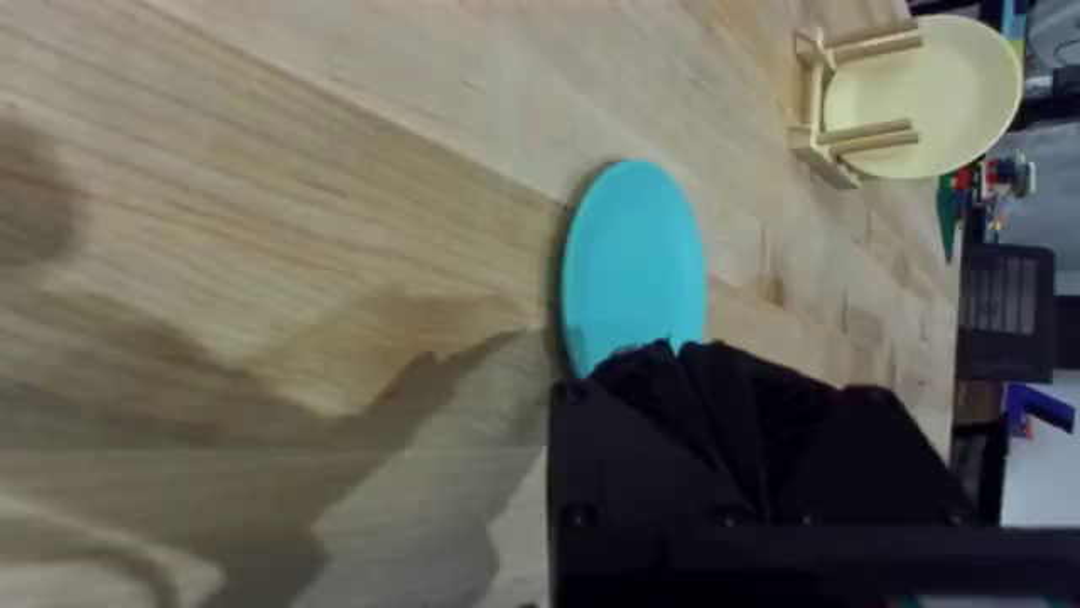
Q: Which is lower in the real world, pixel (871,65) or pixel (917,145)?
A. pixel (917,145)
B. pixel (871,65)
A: B
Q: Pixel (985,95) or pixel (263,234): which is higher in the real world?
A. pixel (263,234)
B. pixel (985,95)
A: B
